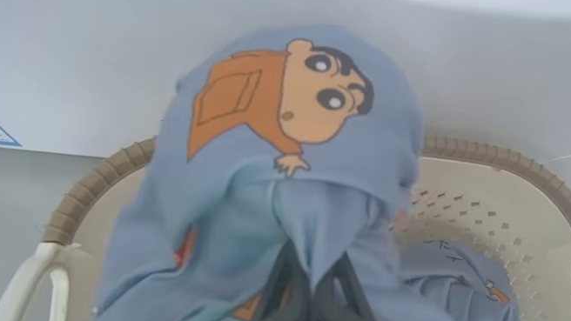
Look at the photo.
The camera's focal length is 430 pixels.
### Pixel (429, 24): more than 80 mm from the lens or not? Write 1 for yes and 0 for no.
1

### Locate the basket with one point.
(507, 162)

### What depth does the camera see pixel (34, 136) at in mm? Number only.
303

